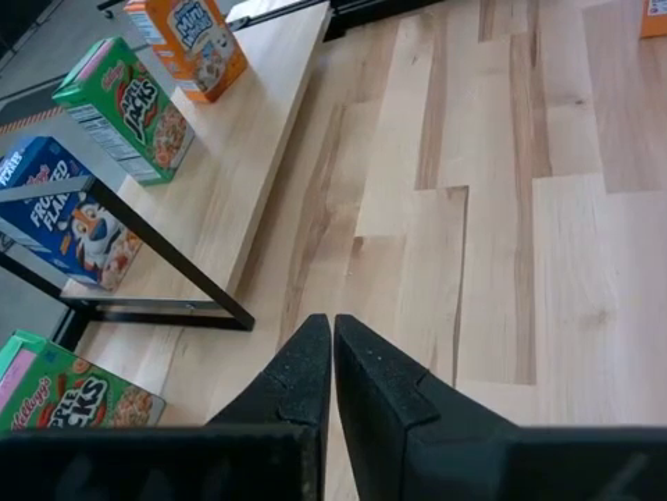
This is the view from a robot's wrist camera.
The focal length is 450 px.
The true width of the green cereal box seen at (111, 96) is 3.2 inches.
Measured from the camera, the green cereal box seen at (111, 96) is 15.5 inches away.
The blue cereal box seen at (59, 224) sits 13.7 inches from the camera.
